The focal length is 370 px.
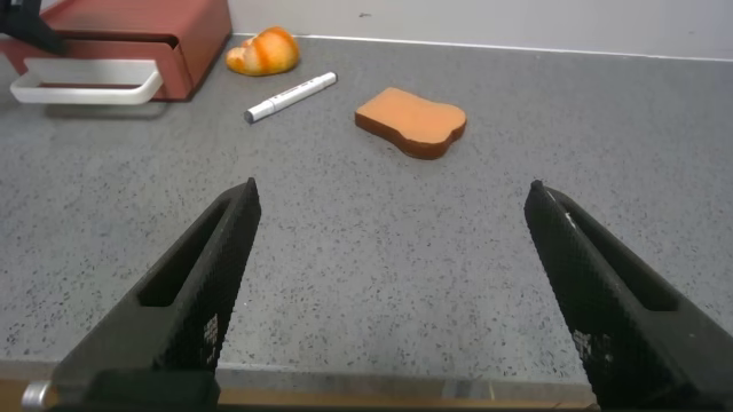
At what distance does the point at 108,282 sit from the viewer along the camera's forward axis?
0.290 metres

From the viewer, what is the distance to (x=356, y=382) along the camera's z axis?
24.9 centimetres

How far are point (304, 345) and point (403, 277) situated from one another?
0.094 metres

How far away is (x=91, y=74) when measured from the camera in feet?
1.516

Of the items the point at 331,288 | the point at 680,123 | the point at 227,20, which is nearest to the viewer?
the point at 331,288

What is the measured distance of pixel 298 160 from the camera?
40.1 centimetres

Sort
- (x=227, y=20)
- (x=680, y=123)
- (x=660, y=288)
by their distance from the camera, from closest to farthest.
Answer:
(x=660, y=288) → (x=680, y=123) → (x=227, y=20)

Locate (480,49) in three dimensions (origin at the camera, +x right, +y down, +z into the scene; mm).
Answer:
(198, -272, 627)

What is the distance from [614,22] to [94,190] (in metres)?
0.767

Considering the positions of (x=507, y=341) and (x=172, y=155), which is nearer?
(x=507, y=341)

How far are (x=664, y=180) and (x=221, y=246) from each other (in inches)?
18.79

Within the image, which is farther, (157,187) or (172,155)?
(172,155)

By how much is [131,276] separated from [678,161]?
1.879ft

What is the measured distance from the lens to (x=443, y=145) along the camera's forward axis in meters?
0.404

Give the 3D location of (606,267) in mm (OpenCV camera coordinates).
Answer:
(53, 13, 81)

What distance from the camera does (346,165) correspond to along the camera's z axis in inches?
15.65

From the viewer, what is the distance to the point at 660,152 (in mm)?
434

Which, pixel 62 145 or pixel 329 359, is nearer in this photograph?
pixel 329 359

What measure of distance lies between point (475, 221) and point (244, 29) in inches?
20.66

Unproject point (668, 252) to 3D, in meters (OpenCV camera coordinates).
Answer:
(0.272, 0.038, 0.328)

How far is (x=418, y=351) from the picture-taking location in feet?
0.852

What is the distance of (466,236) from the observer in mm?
334

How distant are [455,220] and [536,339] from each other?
12.2 cm
